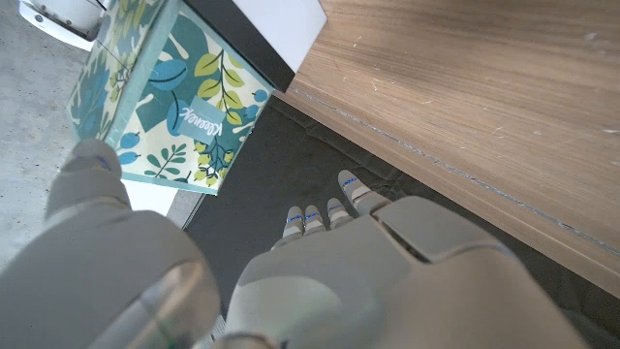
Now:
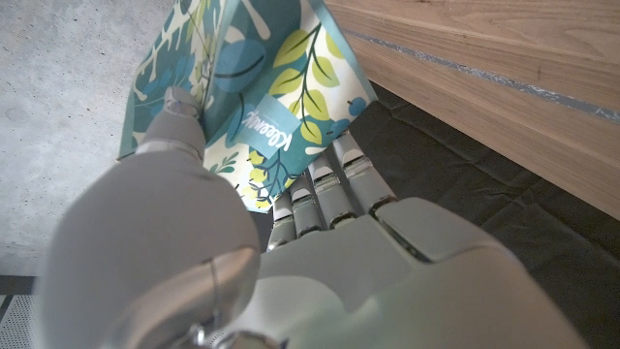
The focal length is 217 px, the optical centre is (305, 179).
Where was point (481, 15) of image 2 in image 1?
[329, 87]
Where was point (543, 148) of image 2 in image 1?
[394, 156]
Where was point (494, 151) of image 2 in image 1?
[375, 156]
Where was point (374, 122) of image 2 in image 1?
[293, 139]
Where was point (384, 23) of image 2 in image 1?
hidden
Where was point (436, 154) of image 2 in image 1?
[340, 162]
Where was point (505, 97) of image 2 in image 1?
[363, 128]
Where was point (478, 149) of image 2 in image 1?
[366, 155]
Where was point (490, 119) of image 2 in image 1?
[364, 138]
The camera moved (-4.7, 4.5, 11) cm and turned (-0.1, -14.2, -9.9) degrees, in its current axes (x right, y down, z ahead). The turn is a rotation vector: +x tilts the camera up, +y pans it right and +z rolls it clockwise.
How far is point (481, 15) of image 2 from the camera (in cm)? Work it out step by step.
Same point in image 1: (329, 87)
Lens distortion: small, but non-square pixels can throw off triangulation
Depth by eye ≈ 26.7 cm
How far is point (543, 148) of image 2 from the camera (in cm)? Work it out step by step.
Same point in image 1: (394, 156)
Lens distortion: small
Corrected for the turn = (394, 156) rotated by (0.1, 14.2, 9.9) degrees = (469, 175)
Disparity in x = 469 − 543 = -74 px
Pixels from centre = 469 − 305 = 164 px
Depth = (focal length × move right − pixels from centre × move ahead) / disparity = (217 × (-4.7) − 164 × 11) / (-74) = (-1019.9 − 1804) / (-74) = -2823.9 / (-74) = 38.2 cm
